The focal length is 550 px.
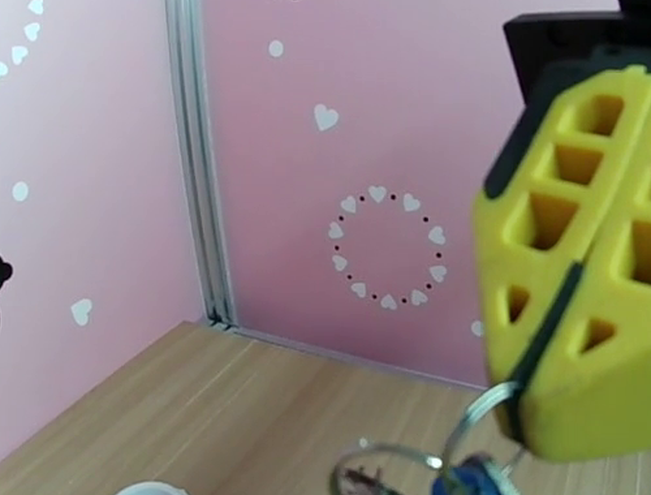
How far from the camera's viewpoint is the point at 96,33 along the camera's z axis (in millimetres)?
631

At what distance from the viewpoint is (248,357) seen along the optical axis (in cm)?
73.3

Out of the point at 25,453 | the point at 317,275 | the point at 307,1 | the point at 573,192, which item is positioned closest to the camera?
the point at 573,192

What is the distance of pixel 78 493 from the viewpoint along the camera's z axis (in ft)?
1.64

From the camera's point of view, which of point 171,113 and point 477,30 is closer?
point 477,30

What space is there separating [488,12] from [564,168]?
543mm

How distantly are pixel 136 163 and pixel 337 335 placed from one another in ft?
1.27

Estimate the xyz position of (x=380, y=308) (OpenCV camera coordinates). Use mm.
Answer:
(77, 83, 755)

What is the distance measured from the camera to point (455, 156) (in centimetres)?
63.0

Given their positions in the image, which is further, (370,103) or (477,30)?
(370,103)

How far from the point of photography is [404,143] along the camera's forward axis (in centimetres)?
65.7

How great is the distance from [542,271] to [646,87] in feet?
0.13

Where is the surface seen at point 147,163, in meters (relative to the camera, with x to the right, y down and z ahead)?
(-0.254, -0.123, 0.747)

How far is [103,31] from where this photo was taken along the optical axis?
0.64 m

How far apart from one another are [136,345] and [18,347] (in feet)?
0.68

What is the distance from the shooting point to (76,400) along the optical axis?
65.8 cm

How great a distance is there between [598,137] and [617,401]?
0.141ft

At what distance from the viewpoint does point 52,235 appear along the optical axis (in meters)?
0.62

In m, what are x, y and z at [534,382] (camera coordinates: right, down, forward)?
(0.027, 0.017, 0.066)

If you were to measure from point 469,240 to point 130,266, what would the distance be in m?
0.46

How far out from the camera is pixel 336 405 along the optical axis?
623 millimetres

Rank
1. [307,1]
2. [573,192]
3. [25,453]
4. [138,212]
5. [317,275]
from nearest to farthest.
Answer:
[573,192] < [25,453] < [307,1] < [138,212] < [317,275]

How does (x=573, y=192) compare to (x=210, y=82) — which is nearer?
(x=573, y=192)
